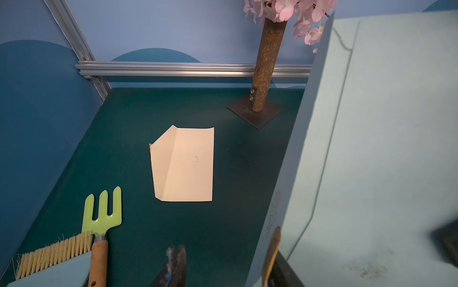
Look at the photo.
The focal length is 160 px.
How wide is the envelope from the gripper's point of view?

14.1 cm

